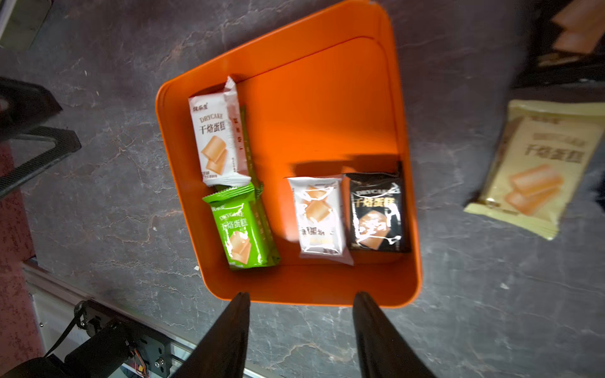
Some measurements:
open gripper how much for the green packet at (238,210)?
4.9 cm.
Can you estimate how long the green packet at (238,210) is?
7.6 cm.
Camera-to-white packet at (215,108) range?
18.8 cm.
